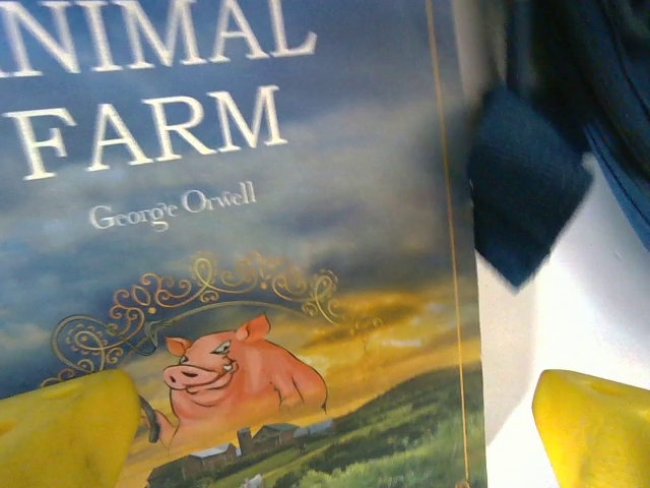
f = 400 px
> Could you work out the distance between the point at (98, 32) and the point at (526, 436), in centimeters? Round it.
approximately 19 centimeters
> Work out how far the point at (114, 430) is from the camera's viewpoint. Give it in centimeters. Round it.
approximately 9 centimeters
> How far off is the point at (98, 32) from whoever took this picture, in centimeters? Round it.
approximately 8 centimeters
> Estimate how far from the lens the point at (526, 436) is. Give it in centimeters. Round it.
approximately 16 centimeters
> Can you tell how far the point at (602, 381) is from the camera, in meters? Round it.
approximately 0.08 meters
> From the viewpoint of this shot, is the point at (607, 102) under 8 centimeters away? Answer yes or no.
no
